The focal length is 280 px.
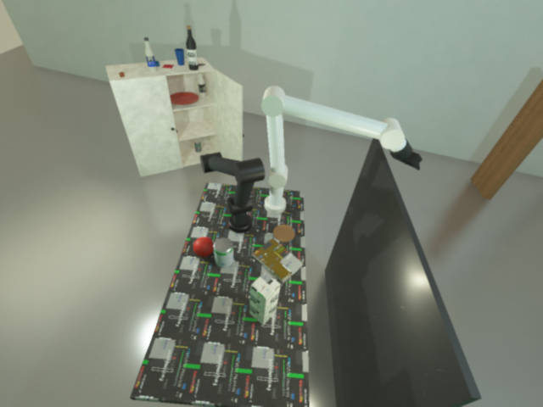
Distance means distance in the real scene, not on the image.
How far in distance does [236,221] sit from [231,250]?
195 millimetres

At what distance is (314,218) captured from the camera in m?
2.405

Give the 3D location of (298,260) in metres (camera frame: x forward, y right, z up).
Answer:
(1.168, 0.111, -0.237)

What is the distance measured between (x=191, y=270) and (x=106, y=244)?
51.46 inches

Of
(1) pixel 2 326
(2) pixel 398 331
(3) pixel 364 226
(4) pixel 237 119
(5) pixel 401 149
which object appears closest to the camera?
(2) pixel 398 331

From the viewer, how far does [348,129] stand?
40.79 inches

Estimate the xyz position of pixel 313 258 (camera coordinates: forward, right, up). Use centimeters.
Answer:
(211.0, 31.4, -41.0)

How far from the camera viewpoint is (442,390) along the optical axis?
648 mm

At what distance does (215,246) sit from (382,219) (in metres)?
0.651

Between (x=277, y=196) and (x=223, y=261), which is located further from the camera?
(x=277, y=196)

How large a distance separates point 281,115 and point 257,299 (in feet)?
2.167

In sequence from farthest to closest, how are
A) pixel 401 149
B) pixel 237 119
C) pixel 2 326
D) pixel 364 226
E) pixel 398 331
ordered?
pixel 237 119, pixel 2 326, pixel 364 226, pixel 401 149, pixel 398 331

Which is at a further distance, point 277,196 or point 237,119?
point 237,119

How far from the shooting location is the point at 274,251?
1.194 m

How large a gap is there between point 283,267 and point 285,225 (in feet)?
0.775

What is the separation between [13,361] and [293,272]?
1.608 metres

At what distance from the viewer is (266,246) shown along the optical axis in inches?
47.65

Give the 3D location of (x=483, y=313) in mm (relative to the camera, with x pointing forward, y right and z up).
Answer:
(1884, 1415, -734)

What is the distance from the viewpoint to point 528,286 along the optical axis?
2.061 meters

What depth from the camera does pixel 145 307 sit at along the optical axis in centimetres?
175.9

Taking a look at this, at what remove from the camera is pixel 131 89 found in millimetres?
2113

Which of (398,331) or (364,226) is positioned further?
(364,226)

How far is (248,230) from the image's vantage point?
1279 mm
